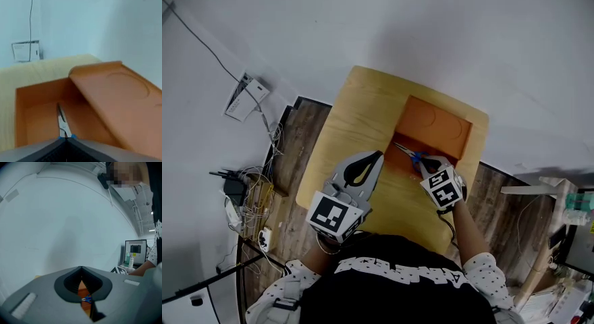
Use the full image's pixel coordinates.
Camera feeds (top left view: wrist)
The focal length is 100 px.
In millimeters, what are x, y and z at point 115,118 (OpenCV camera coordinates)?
(44, 46, 124)

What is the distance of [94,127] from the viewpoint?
18.1 cm

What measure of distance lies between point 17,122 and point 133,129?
0.152 meters

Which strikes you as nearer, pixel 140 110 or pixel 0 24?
pixel 140 110

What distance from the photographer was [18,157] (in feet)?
0.177

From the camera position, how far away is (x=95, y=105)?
138mm

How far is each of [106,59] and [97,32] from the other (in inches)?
5.03

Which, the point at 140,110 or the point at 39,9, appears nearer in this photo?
the point at 140,110

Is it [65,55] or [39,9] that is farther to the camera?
[39,9]

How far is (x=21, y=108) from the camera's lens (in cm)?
16.6

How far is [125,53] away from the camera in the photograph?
0.351m

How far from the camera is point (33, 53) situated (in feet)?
3.411

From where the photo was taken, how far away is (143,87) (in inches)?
7.34

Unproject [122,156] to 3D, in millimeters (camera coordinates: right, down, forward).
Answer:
(34, 56, 67)

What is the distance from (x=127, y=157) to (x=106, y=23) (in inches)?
17.24

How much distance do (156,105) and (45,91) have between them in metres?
0.195

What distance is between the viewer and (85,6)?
466mm
